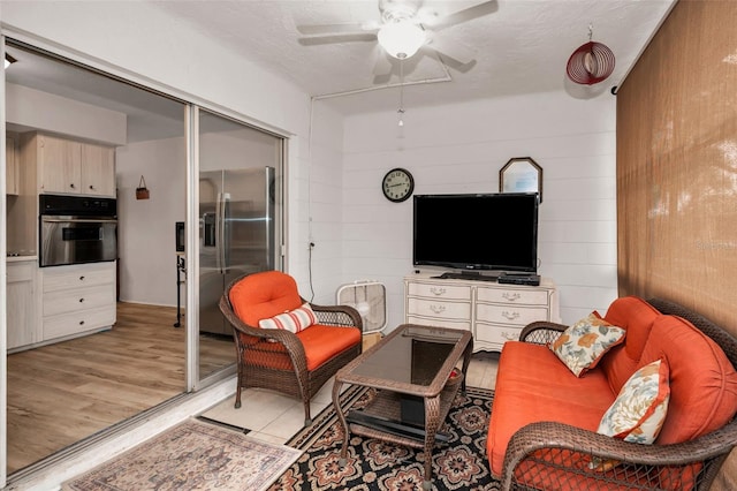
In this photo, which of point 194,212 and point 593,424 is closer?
point 593,424

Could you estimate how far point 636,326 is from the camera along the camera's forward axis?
2.07 metres

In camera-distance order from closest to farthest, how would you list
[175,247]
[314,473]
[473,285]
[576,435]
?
[576,435] < [314,473] < [473,285] < [175,247]

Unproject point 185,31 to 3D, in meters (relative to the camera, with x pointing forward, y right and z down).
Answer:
(2.67, -1.24, -1.45)

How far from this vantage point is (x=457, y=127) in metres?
4.28

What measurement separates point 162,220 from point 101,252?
1.34m

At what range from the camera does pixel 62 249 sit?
4391 mm

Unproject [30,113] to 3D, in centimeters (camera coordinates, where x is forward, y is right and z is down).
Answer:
(400, -344, -134)

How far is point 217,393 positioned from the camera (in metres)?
2.92

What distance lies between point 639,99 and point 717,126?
1363mm

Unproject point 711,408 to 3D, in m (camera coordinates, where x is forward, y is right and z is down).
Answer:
(1.28, 1.12, 0.53)

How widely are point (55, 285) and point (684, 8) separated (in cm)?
585

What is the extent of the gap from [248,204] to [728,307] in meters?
3.30

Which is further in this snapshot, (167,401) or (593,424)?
(167,401)

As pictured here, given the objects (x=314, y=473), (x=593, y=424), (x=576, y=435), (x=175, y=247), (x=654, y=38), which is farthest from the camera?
(x=175, y=247)

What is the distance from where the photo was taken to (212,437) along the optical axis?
2.38 meters

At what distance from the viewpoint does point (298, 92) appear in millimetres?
3910

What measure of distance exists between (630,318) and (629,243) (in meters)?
1.29

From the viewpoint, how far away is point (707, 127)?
1848 mm

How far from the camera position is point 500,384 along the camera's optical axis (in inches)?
81.9

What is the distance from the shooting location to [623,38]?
9.18 ft

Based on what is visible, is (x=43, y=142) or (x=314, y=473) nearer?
(x=314, y=473)

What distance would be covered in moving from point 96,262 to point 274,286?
3.02 meters
